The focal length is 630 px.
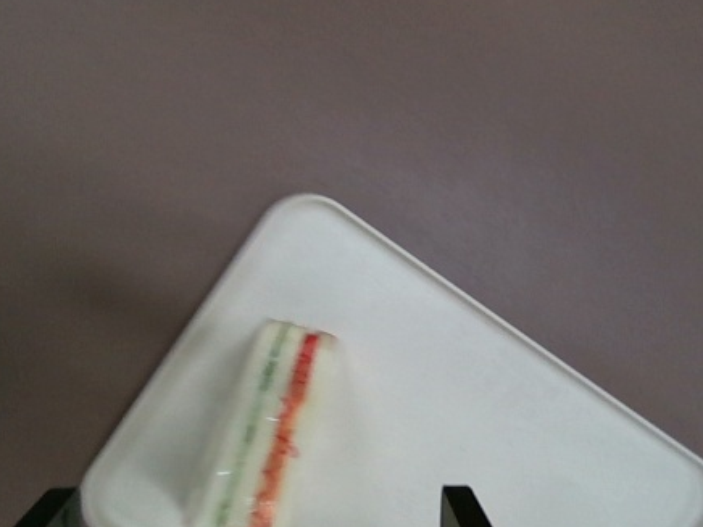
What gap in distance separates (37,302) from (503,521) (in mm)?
343

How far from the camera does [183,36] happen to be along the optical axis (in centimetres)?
39.9

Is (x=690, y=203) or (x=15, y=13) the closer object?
(x=15, y=13)

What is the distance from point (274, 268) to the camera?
0.41 metres

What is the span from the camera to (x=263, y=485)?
0.34 metres

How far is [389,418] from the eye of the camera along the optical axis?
42.2cm

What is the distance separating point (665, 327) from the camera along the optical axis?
17.02 inches

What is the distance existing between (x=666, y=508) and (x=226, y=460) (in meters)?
0.31

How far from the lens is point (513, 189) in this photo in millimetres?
420

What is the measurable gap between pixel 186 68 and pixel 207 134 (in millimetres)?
45

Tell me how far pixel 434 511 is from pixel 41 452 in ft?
0.86

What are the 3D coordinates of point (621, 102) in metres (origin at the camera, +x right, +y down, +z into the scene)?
(0.183, -0.110, 0.421)

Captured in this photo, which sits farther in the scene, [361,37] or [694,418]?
[694,418]

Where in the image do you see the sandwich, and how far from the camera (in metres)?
[265,444], 0.353 metres

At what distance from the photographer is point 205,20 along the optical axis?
1.310 ft

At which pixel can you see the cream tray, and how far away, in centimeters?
[505,416], 42.7 centimeters

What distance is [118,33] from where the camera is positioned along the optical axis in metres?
0.40

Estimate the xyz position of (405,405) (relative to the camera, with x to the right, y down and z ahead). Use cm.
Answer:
(3.6, 9.5, 42.2)
